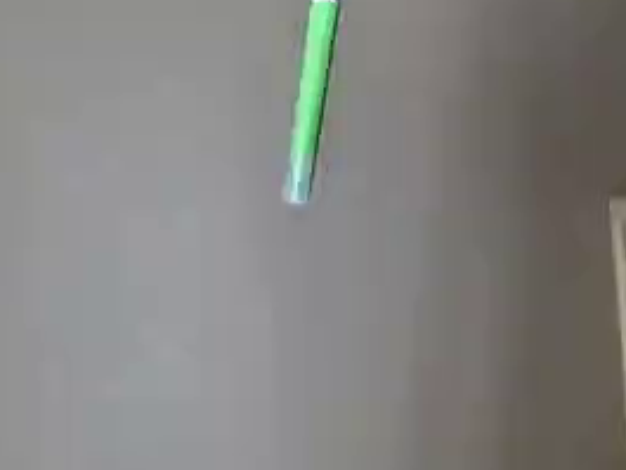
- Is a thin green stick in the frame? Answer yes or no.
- yes
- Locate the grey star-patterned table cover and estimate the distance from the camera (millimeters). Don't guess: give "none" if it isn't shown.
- none
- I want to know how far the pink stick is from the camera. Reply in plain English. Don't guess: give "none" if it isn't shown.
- none
